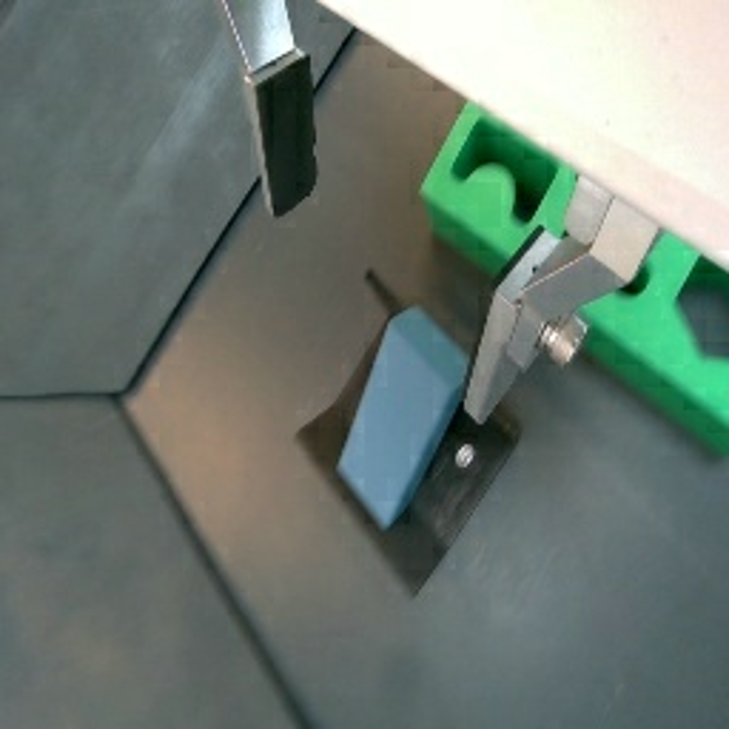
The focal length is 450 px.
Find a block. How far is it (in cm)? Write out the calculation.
Position in the image: (414, 391)
Edge pixels: (359, 403), (442, 434)
Span in pixels = sqrt((442 - 359)**2 + (434 - 403)**2) = 89 px
Real span ~ 5.6 cm
Depth = focal length * real span / span in pixels = 450 * 5.6 / 89 = 28.3 cm
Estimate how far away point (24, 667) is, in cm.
30.6
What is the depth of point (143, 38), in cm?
36.6
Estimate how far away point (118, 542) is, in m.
0.363
